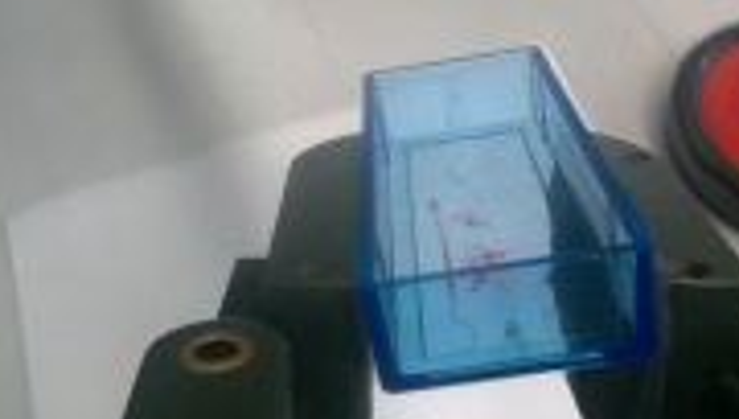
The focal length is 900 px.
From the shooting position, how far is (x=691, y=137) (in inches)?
8.60

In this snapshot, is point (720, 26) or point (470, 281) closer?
point (470, 281)

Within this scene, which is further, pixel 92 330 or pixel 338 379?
pixel 92 330

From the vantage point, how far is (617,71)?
24.6 centimetres

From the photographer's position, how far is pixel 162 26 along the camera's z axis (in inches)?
10.29

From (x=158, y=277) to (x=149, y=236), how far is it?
0.012m

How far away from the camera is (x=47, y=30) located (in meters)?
0.262

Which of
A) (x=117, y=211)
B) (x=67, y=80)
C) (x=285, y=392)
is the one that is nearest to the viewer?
(x=285, y=392)

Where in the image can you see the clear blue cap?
(498, 219)

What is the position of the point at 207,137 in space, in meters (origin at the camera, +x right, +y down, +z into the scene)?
(-0.043, -0.019, 0.239)

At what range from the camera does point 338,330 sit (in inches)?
3.10

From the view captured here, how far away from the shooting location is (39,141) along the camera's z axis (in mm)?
241

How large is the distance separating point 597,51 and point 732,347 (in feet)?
0.616

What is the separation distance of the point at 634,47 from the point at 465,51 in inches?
1.89

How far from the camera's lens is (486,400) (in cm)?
19.8

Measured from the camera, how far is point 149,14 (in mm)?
264

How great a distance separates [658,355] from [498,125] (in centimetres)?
5.4

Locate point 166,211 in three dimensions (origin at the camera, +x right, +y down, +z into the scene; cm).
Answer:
(-5.1, 0.0, 22.7)
